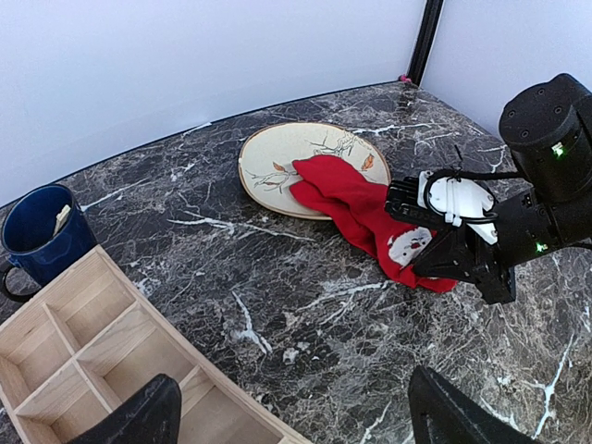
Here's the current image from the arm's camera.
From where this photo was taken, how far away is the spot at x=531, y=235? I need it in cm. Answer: 19.1
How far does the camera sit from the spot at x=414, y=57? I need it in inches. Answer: 28.1
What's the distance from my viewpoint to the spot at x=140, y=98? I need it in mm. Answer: 425
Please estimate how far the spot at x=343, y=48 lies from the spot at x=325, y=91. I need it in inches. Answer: 4.0
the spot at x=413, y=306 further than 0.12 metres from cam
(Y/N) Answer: Y
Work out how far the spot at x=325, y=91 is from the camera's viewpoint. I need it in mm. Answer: 635
